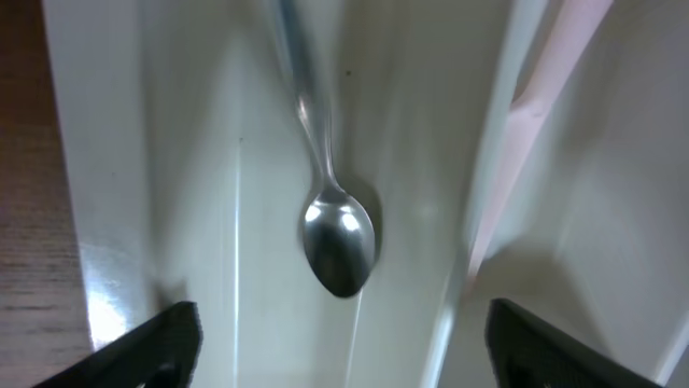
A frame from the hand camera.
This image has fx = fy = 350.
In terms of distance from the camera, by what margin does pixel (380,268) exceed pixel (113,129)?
28 millimetres.
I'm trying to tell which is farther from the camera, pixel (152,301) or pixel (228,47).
Pixel (152,301).
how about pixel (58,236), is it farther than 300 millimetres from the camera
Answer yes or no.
No.
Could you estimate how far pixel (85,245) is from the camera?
131 millimetres.
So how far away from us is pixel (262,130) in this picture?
125 millimetres.
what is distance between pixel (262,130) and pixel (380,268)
73 millimetres.
